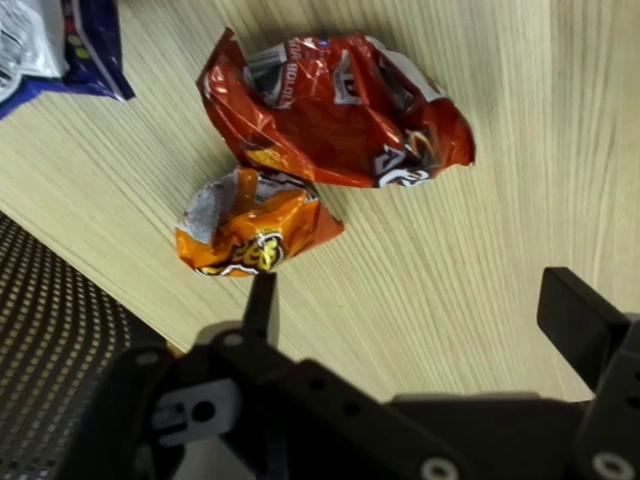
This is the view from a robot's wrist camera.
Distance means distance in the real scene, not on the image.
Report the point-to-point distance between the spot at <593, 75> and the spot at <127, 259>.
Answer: 34.8 cm or so.
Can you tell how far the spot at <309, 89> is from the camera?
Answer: It's 24.5 cm away.
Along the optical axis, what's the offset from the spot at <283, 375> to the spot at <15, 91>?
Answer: The spot at <15, 91> is farther by 11.4 cm.
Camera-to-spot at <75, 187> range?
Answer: About 33.7 cm from the camera.
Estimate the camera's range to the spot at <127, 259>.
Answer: The depth is 39.5 cm.
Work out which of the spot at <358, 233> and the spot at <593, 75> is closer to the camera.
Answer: The spot at <593, 75>, I think.
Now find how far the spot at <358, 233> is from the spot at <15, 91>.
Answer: About 23.3 cm.
